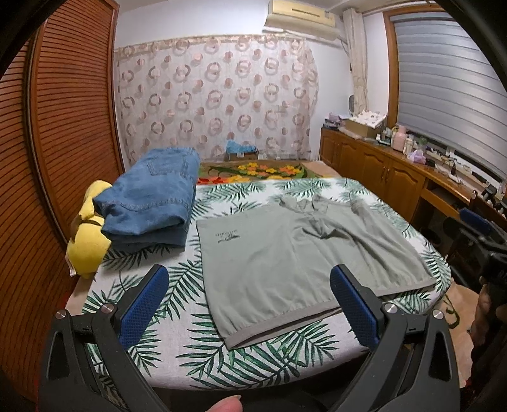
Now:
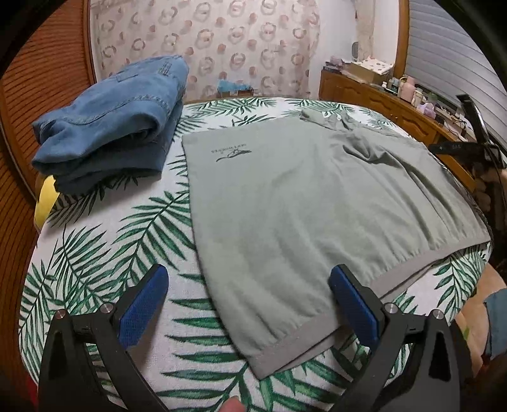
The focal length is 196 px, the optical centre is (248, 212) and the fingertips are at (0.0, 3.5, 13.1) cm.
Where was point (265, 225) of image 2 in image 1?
[240, 282]
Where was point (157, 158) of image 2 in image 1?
[182, 238]
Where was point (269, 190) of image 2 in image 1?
[246, 263]
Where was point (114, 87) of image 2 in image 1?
[150, 181]
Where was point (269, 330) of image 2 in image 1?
[234, 327]
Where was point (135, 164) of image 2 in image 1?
[169, 241]
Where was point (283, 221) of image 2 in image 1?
[250, 281]
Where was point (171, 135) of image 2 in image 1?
[189, 219]
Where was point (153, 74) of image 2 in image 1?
[177, 176]
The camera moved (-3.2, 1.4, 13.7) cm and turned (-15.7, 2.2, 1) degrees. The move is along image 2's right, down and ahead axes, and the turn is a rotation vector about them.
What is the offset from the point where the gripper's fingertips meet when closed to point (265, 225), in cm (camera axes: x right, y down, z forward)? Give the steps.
In image 1: (240, 282)
Lens distortion: small
Without the rotation = (240, 282) rotated by (15.7, -2.2, -1) degrees = (234, 226)
Disparity in x = 234 - 265 = -31 px
Pixels from centre = 234 - 248 = -14 px
Depth = (focal length * move right - pixels from centre * move ahead) / disparity = (196 * (-3.2) - (-14) * 13.7) / (-31) = (-627.2 - (-191.8)) / (-31) = -435.4 / (-31) = 14.0 cm
Right of the camera = (x - centre x) * depth / focal length = (265 - 248) * 14.0 / 196 = 1.2 cm
Down from the camera = (y - centre y) * depth / focal length = (225 - 212) * 14.0 / 196 = 0.9 cm
Offset = (right, down, depth) - fingertips = (1.2, 0.9, 14.0) - (0.0, 3.5, 13.1) = (1.2, -2.6, 0.9) cm
Between the fingers? no
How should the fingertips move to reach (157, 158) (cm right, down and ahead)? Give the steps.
In image 1: (182, 238)
Lens distortion: too large to triangulate
Depth by eye: about 17.5 cm
Right of the camera: about -9.0 cm
Down from the camera: about -5.4 cm
Offset = (right, down, depth) - fingertips = (-9.0, -5.4, 17.5) - (0.0, 3.5, 13.1) = (-9.0, -8.9, 4.4) cm
Between the fingers? no
